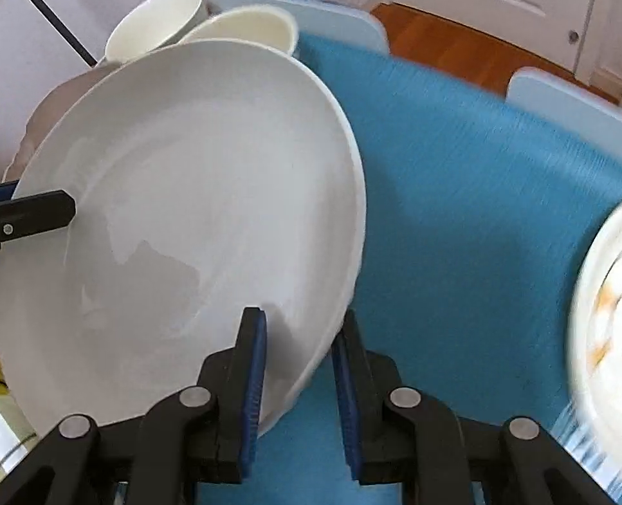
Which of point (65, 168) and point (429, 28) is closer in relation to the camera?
point (65, 168)

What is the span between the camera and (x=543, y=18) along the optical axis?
0.898 metres

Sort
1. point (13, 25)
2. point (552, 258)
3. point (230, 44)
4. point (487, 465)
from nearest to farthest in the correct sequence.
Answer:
point (487, 465)
point (230, 44)
point (552, 258)
point (13, 25)

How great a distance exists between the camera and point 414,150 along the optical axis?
0.248m

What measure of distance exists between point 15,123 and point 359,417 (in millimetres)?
886

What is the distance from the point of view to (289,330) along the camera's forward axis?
0.125m

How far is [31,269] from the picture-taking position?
0.516 feet

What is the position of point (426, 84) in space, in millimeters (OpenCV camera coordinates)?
(86, -120, 259)

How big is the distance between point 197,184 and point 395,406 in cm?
12.3

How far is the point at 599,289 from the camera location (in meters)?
0.175

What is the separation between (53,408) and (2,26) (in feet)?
2.531

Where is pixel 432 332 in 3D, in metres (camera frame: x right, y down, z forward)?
(0.067, 0.045, 0.207)

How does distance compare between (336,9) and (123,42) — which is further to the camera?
(123,42)

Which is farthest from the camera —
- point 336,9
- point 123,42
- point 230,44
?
point 123,42

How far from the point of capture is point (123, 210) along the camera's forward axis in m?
0.169

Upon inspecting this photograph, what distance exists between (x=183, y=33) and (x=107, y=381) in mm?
286

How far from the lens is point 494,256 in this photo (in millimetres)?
212

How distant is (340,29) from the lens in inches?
11.18

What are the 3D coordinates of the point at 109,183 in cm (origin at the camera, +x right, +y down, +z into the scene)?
(-9.8, -3.2, 17.1)

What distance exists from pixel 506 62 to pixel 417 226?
1181 millimetres

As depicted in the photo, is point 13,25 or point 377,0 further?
point 377,0

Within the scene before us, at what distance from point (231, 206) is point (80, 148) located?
88 millimetres

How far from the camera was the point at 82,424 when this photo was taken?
0.218 feet
